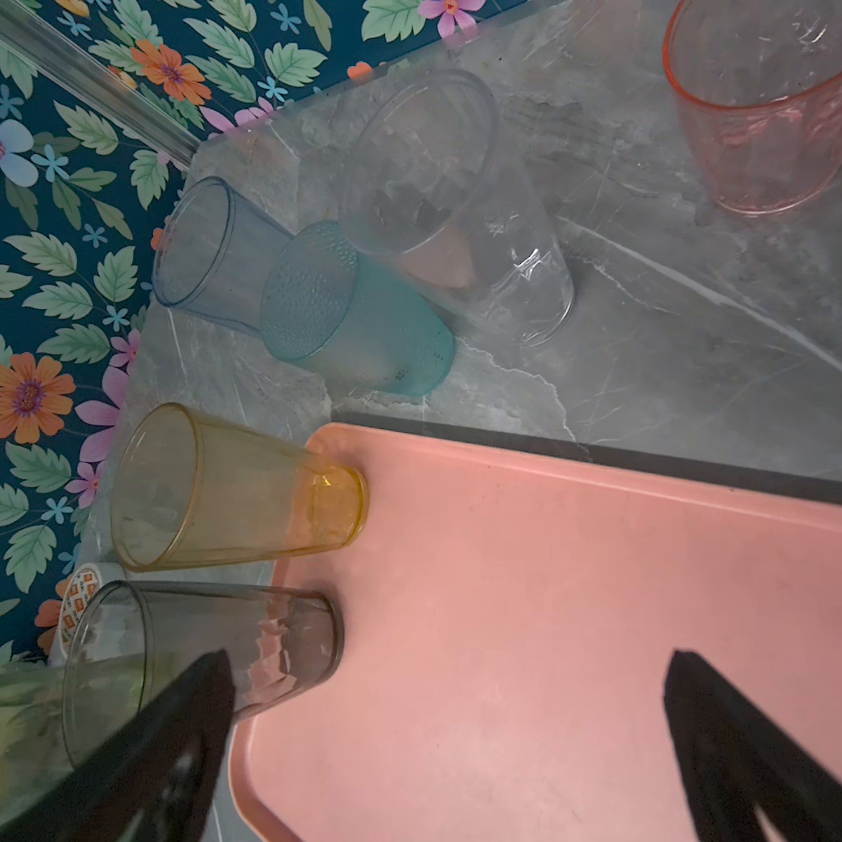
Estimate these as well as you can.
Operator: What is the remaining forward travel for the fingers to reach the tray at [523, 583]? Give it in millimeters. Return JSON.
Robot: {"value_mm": 139}
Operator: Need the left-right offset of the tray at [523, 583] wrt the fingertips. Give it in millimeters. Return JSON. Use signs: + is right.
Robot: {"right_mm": 49}
